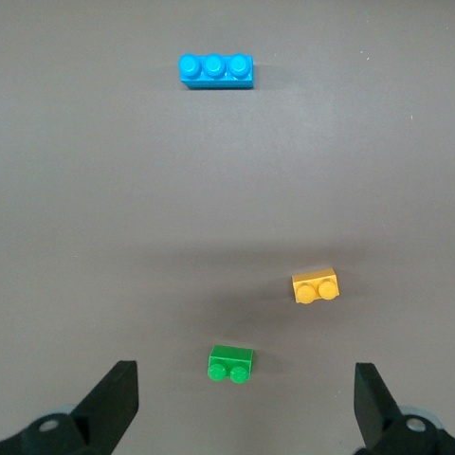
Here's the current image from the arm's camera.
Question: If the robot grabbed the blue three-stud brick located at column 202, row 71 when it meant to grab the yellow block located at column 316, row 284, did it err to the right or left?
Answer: Left.

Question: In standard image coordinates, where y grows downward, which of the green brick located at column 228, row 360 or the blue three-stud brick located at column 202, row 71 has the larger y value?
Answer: The green brick.

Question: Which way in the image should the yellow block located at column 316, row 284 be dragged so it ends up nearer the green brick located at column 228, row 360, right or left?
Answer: Left.

